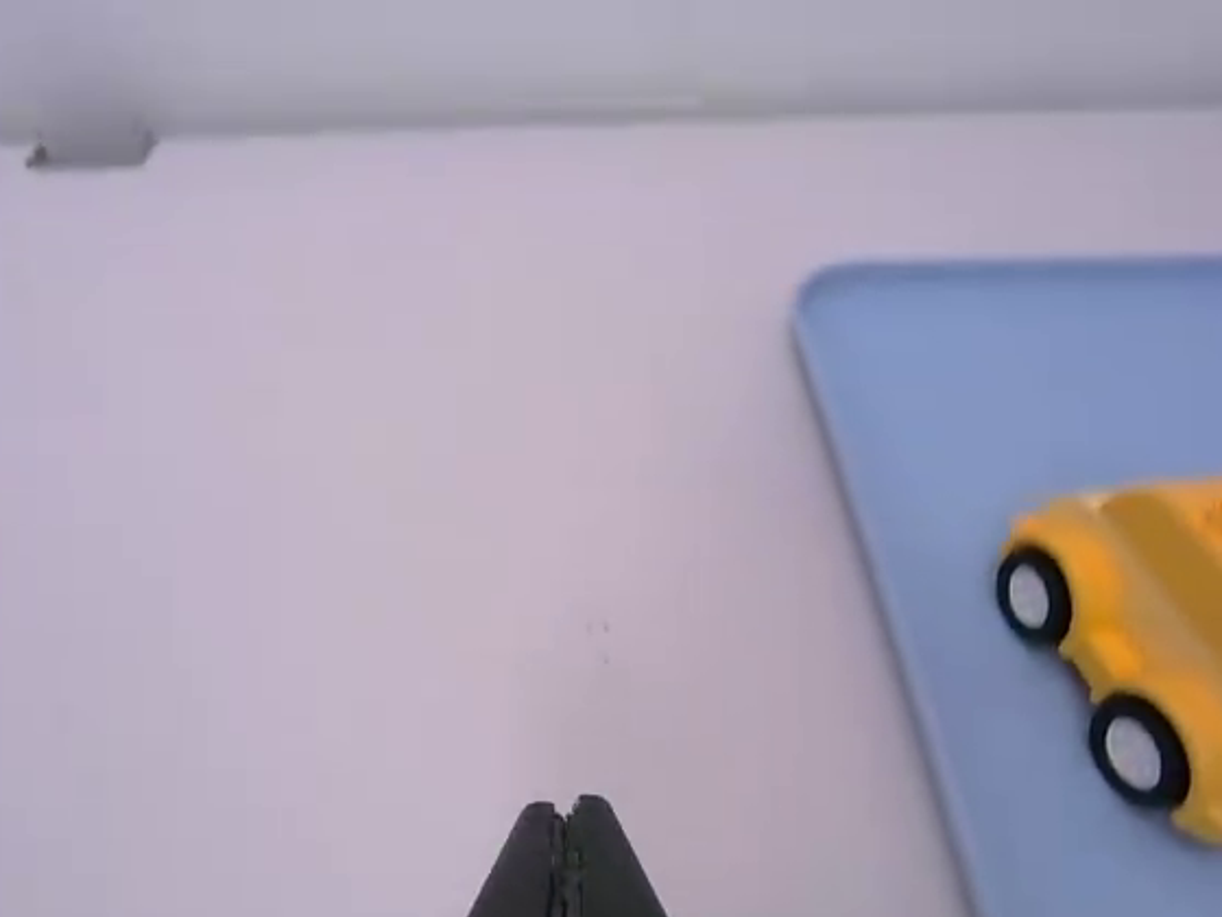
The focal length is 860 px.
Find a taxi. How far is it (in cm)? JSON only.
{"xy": [1151, 658], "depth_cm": 21.3}
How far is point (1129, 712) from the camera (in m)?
0.209
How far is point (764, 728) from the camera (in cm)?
23.3
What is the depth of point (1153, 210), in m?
0.407
